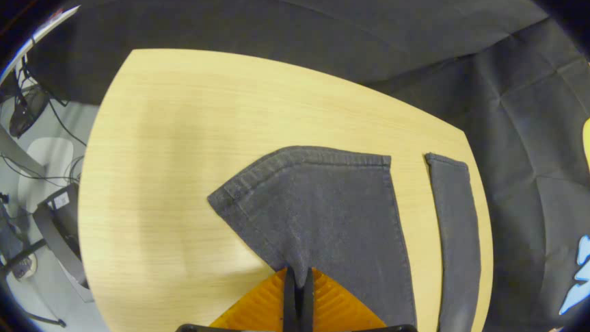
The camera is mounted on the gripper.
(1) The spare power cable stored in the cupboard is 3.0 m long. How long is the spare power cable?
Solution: The spare power cable is 3.0 m long.
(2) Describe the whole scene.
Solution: A wrist or hand-held camera looks down at a light wooden table with dark grey fabric lying on it, and orange gripper fingers reach in from the bottom edge. A narrower strip of the dark fabric lies to the right. Black cloth surrounds much of the table, and cables and other equipment are visible on the floor at the left.
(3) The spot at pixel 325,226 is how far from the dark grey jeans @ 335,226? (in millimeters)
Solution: The distance is about 13mm.
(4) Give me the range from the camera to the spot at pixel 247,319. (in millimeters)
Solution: The spot at pixel 247,319 sits about 73mm away.
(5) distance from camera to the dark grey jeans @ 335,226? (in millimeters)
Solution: It's about 207mm away.
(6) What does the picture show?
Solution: An orange-fingered gripper is at a piece of dark grey fabric on a light wooden table.
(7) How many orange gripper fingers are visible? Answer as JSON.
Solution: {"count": 2}
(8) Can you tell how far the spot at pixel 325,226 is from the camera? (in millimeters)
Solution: Roughly 202mm.
